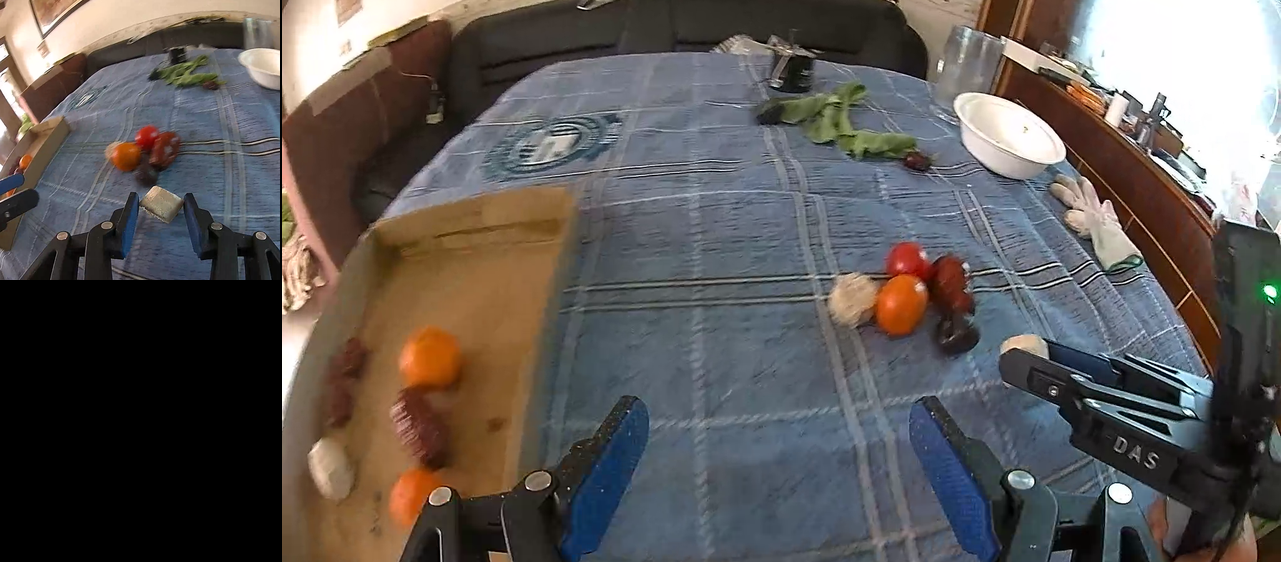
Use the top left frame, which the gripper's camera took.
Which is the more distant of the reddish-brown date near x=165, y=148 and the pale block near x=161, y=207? reddish-brown date
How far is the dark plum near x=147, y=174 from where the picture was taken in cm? 15.1
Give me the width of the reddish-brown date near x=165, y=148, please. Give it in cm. 2.8
